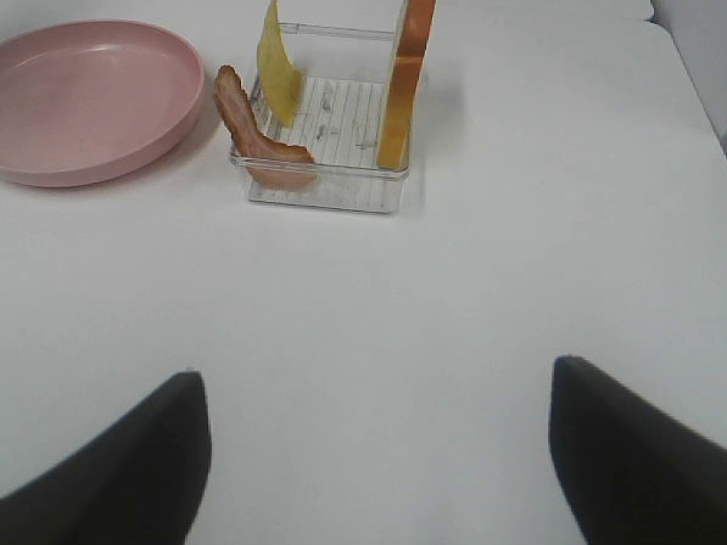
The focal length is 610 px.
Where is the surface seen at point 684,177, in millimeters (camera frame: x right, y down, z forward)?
(268, -80, 506)

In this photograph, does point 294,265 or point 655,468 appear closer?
point 655,468

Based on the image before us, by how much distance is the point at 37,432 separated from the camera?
35.5 cm

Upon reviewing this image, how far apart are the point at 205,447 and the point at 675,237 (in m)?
0.440

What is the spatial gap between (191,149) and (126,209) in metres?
0.080

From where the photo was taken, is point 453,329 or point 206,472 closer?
point 206,472

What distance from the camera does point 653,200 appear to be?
0.488 meters

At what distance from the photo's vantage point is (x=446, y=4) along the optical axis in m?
0.663

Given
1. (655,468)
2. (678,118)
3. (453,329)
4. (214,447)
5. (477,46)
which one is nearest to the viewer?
(655,468)

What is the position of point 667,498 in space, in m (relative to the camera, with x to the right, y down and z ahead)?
(0.039, 0.029, 0.080)

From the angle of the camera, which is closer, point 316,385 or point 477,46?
point 316,385

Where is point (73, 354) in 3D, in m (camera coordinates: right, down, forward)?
(-0.180, 0.051, 0.386)

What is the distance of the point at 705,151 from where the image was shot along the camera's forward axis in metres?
0.526

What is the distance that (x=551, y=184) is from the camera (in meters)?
0.495

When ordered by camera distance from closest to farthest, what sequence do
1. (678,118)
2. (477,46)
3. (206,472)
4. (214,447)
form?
(206,472) → (214,447) → (678,118) → (477,46)

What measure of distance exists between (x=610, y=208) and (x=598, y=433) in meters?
0.419

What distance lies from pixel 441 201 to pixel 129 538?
416 mm

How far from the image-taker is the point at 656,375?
391mm

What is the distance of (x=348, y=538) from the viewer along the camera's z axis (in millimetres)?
326

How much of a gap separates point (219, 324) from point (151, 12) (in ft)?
1.301

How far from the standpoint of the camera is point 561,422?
0.115 m

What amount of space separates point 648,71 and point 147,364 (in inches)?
20.97

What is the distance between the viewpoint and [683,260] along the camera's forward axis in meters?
0.450
